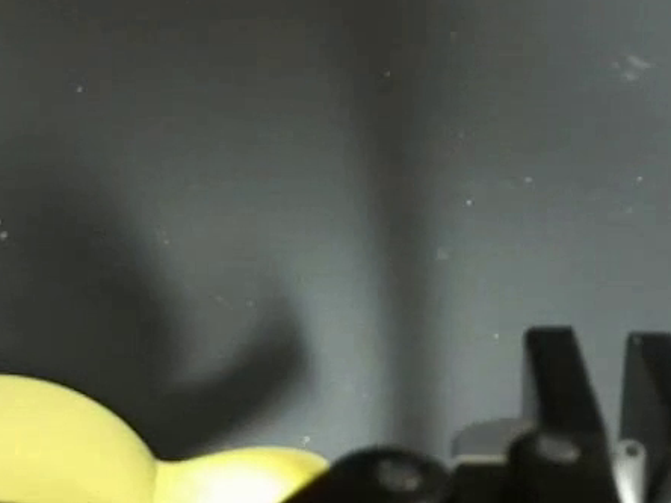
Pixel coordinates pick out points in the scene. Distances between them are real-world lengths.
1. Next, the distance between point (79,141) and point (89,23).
2.6 centimeters.
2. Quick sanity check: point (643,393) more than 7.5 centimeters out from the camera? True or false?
True.
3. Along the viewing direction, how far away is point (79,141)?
25.0 centimeters.
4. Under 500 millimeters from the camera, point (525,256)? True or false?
True.
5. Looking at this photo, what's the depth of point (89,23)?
24.5 centimeters.
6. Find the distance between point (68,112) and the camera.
24.8 centimeters.
